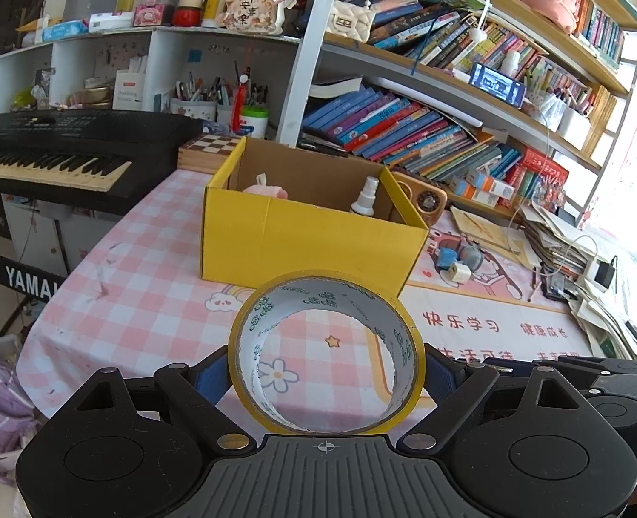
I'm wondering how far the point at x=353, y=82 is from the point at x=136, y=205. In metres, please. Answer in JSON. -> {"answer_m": 0.547}
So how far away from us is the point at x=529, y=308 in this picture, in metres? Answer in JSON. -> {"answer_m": 0.492}
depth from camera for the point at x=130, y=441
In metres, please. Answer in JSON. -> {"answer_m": 0.052}
